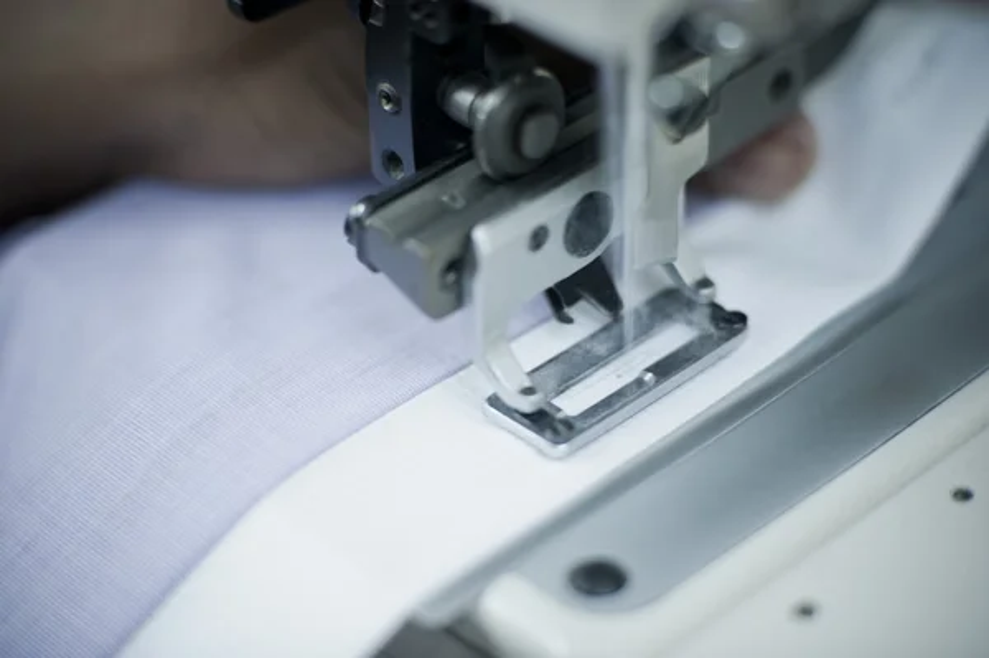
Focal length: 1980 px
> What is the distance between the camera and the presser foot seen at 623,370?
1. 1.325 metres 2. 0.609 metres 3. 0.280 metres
3
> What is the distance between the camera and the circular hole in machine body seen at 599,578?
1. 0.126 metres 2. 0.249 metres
2
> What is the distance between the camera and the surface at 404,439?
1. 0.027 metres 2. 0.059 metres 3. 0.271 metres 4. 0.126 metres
3
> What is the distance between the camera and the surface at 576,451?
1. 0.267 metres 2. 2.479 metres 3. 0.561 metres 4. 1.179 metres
1
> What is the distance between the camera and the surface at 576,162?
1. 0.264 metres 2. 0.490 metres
1
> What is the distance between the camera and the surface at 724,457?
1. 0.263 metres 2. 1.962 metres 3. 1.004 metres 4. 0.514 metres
1
